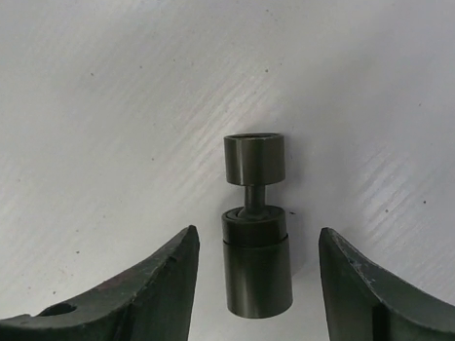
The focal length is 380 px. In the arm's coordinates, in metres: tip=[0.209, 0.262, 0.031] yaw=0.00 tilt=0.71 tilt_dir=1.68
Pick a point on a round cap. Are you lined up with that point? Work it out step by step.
Round cap: at (253, 155)
Where the gripper would land if lowered vertically: (260, 237)
Offset right in the picture ~ -0.002 m
Offset up in the picture ~ 0.032 m
Picture right, in the arm's axes = (cos(yaw), sin(yaw)) = (cos(0.00), sin(0.00)) = (1.000, 0.000)
Picture up, in the arm's axes = (-sin(yaw), cos(yaw)) = (0.000, 1.000)
Move = offset right * picture right + offset up * picture up = -0.002 * (1.000, 0.000) + 0.032 * (0.000, 1.000) = (-0.002, 0.032) m
Goal = tip + move = (0.209, 0.262) + (-0.002, 0.032) = (0.207, 0.294) m
Length of the move = sqrt((-0.002)**2 + 0.032**2) = 0.032 m
Lined up (within 0.02 m)? 0.032 >= 0.02, so no
